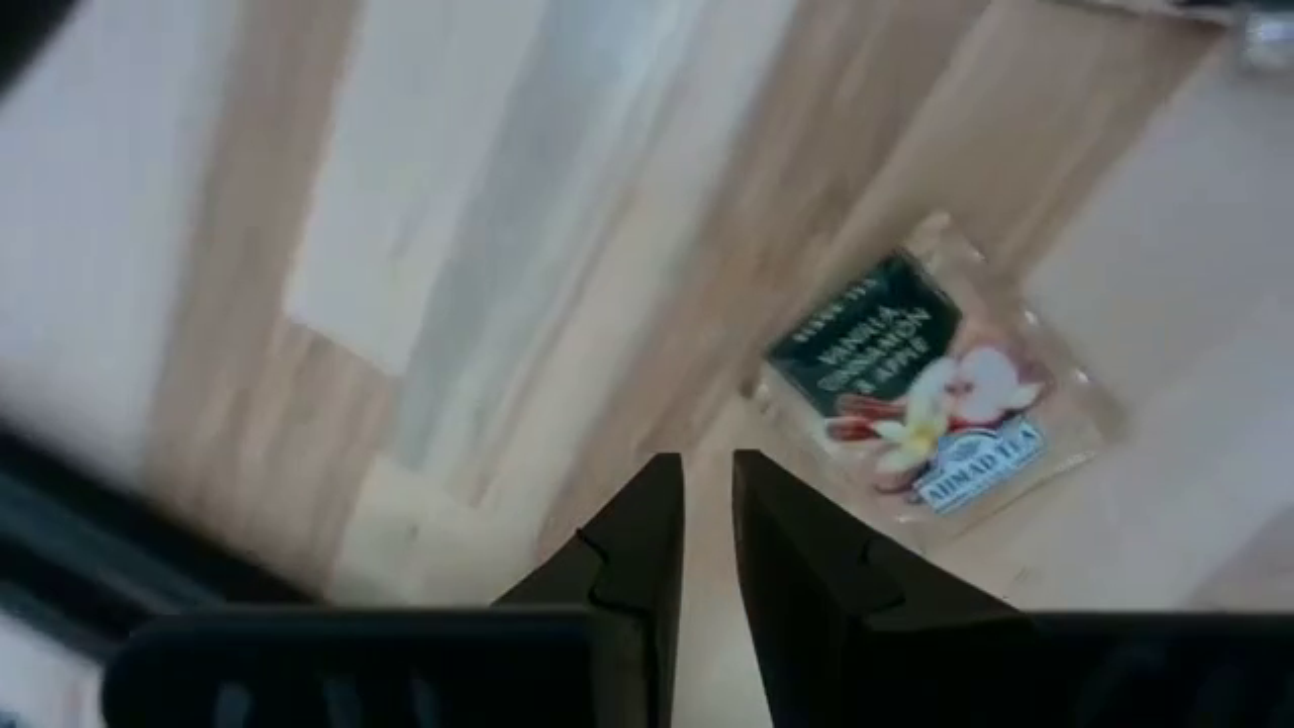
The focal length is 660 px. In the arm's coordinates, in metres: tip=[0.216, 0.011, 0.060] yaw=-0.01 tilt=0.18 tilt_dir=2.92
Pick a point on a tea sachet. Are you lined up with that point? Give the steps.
Tea sachet: at (935, 389)
Where the gripper would land: (736, 361)
Offset right in the image ≈ 0.052 m
Offset up in the image ≈ -0.005 m
Image right, in the arm's axes = (cos(yaw), sin(yaw)) = (cos(-0.01), sin(-0.01)) = (1.000, -0.010)
Image up, in the arm's axes = (-sin(yaw), cos(yaw)) = (0.010, 1.000)
Move = offset right * image right + offset up * image up = 0.052 * (1.000, -0.010) + (-0.005) * (0.010, 1.000) = (0.052, -0.006) m
Target = tip + move = (0.216, 0.011) + (0.052, -0.006) = (0.268, 0.005) m
Distance to move = sqrt(0.052^2 + (-0.006)^2) = 0.052 m
Lined up (within 0.02 m)? 0.052 >= 0.02, so no
